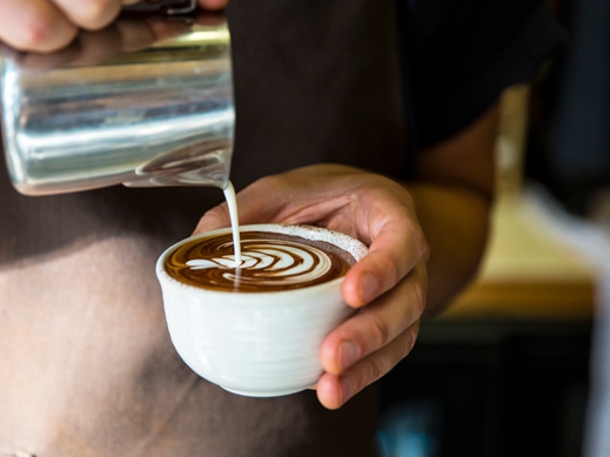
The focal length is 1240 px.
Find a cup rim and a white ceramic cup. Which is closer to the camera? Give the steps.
Cup rim: pixel (273, 228), depth ≈ 64.0 cm
White ceramic cup: pixel (255, 323), depth ≈ 53.3 cm
Comparison: 53.3 < 64.0
Answer: white ceramic cup
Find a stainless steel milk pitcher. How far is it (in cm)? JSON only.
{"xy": [122, 107], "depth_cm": 50.0}
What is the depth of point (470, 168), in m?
0.84
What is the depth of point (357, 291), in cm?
53.8
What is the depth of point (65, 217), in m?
0.64
